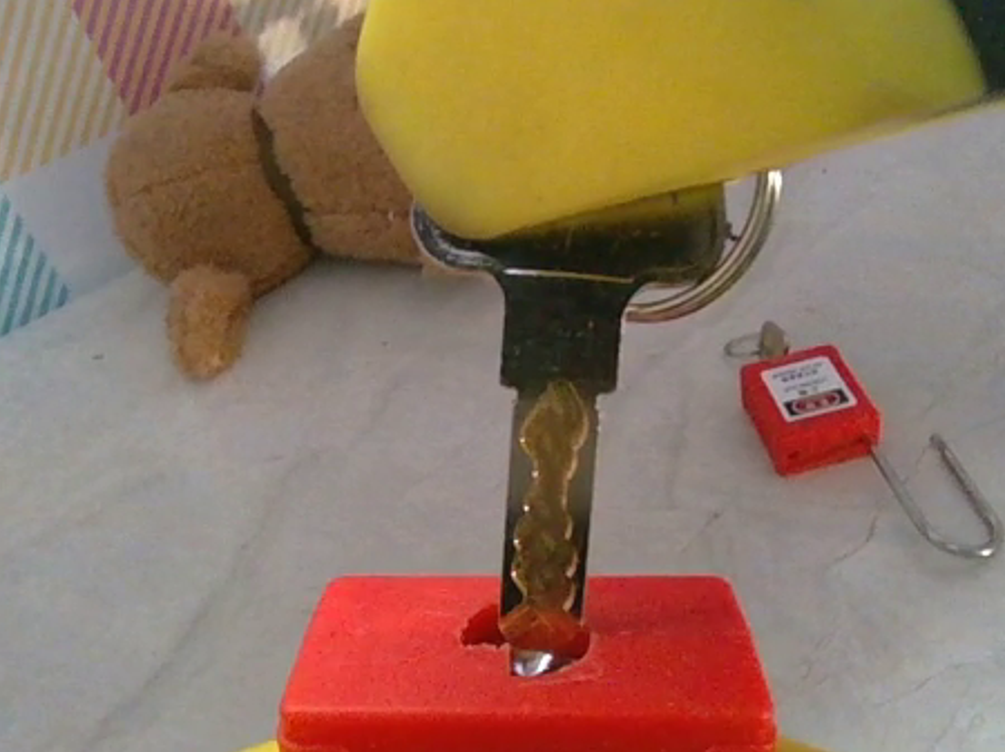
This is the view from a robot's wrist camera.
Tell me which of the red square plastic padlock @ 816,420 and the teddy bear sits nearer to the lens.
The red square plastic padlock.
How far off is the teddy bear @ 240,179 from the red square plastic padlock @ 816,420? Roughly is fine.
0.32 m.
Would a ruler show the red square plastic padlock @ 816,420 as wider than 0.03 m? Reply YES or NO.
YES.
